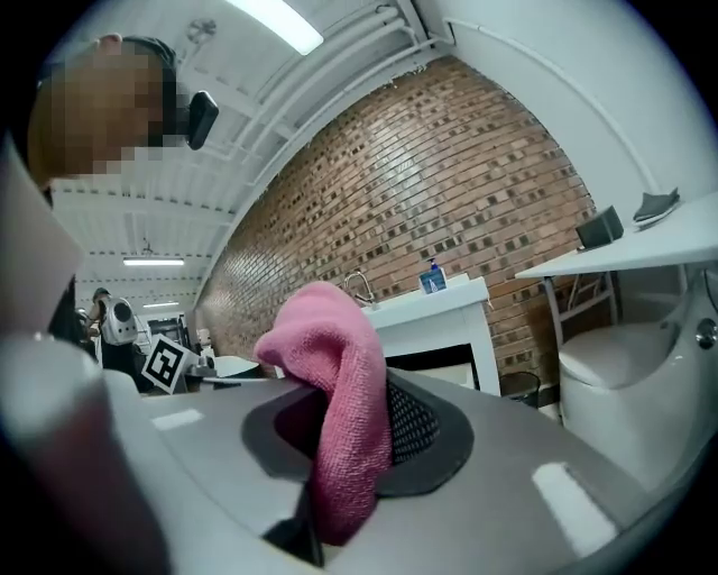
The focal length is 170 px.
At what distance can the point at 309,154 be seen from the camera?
1.319 metres

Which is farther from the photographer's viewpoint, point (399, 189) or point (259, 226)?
point (259, 226)

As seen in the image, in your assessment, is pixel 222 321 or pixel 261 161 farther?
pixel 222 321

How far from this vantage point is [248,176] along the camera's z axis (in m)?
1.793

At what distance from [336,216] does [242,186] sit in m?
1.903

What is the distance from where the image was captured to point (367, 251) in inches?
41.03

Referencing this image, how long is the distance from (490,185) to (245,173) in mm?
2600

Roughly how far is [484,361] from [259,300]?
203.8cm

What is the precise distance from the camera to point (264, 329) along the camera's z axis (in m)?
1.726

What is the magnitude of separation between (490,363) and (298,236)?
1.476m

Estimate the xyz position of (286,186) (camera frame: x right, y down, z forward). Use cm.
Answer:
(-75.4, -97.0, 147.7)

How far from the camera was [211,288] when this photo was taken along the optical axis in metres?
3.096

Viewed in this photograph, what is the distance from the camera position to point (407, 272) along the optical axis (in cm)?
91.7

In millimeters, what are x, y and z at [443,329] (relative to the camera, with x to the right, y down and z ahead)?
(208, 116, 399)

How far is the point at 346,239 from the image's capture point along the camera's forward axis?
1122 mm

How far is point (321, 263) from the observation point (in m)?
1.243

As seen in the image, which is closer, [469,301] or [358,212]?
[469,301]

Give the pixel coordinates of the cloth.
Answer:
(338, 417)
